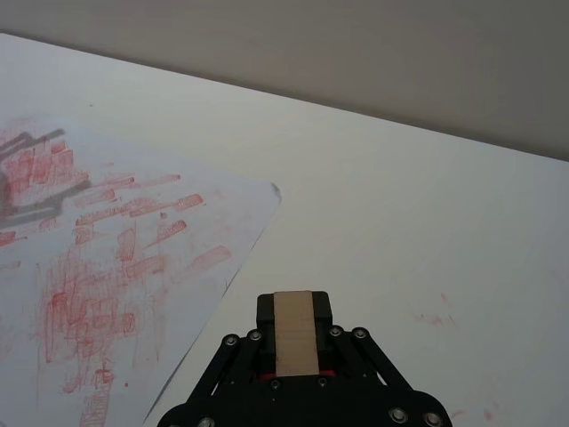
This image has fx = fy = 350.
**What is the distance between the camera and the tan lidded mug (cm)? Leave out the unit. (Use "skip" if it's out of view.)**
skip

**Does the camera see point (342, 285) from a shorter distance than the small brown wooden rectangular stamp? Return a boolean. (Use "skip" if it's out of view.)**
false

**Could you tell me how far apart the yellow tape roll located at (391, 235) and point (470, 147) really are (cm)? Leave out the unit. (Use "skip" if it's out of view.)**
skip

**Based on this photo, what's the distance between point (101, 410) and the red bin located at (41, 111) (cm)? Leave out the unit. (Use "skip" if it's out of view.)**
skip

